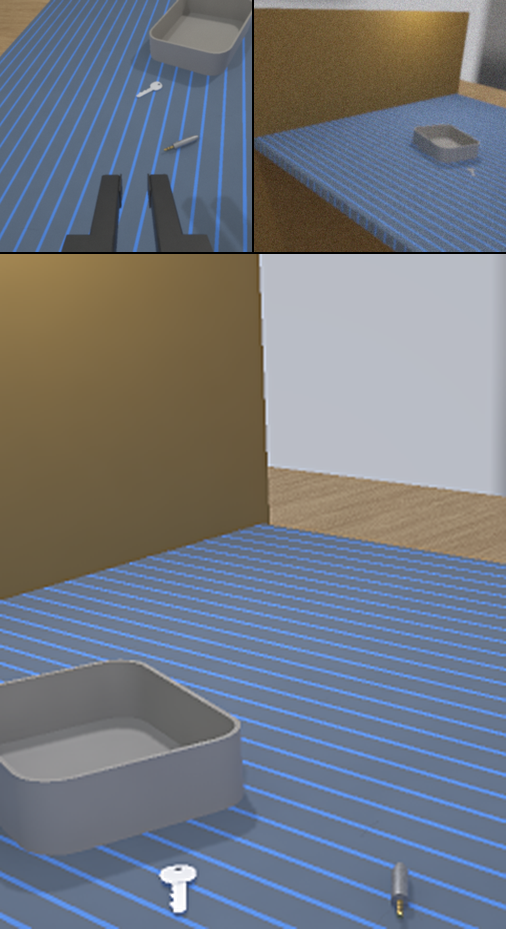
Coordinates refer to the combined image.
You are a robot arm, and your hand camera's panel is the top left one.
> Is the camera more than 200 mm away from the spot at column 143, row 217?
Yes
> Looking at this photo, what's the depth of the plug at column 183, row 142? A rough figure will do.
I'd estimate 293 mm.
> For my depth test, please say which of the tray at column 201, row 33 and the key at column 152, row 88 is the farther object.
It would be the tray.
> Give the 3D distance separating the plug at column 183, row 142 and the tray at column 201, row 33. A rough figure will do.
Estimated: 259 mm.
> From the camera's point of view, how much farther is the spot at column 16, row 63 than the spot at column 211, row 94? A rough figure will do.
Looks like 125 mm.
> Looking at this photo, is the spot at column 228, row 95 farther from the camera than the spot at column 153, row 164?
Yes
